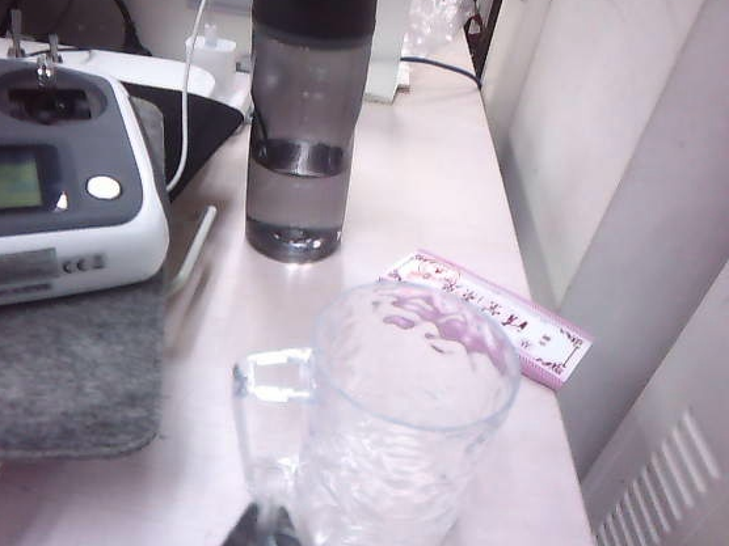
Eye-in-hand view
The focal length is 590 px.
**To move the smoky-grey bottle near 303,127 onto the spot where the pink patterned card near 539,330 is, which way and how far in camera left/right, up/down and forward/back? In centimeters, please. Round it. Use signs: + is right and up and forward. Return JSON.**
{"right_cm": 15, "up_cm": -12, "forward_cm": 2}

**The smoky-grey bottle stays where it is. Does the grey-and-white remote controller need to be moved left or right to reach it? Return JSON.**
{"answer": "right"}

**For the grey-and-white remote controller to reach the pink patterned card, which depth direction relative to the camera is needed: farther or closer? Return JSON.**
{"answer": "farther"}

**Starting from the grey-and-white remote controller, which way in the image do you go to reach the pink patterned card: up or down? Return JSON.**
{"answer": "down"}

